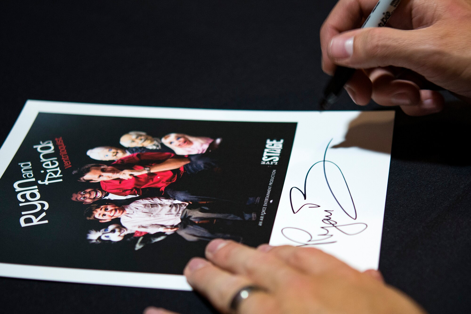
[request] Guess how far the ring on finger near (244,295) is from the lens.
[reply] 34.5 cm.
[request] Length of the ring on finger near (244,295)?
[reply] 2.1 cm.
